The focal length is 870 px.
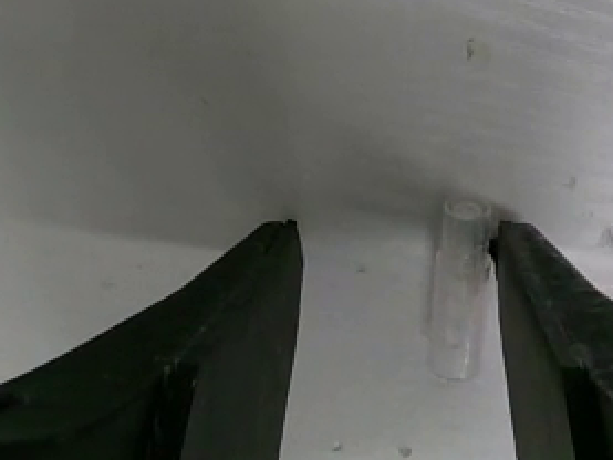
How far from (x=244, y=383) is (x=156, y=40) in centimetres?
5.9

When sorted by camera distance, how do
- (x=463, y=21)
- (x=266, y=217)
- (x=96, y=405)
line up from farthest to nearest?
(x=266, y=217), (x=463, y=21), (x=96, y=405)

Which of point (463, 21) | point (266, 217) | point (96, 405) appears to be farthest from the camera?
point (266, 217)

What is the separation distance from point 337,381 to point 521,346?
0.064 meters

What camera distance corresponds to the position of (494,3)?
0.127 m

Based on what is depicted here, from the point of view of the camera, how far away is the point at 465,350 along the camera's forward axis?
6.35 inches

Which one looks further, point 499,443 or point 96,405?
point 499,443

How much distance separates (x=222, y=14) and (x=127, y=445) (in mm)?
81

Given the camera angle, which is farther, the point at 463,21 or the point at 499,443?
the point at 499,443

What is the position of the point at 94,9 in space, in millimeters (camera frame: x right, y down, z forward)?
(-33, -34, 137)

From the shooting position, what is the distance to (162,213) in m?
0.155

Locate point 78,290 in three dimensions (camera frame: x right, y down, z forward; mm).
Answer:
(-41, 11, 166)

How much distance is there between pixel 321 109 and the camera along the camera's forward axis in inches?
5.52

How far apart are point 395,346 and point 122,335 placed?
0.243 feet

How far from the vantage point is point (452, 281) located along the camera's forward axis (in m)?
0.154

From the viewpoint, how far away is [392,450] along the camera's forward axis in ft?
0.579

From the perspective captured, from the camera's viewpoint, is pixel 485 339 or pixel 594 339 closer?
pixel 594 339

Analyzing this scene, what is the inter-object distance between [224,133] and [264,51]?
0.016m

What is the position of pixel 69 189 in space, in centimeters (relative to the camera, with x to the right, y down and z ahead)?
(-4.0, -0.7, 15.4)

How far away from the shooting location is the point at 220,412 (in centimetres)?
9.5

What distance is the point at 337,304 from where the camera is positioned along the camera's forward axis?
0.524 feet

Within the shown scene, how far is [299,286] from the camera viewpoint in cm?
14.9
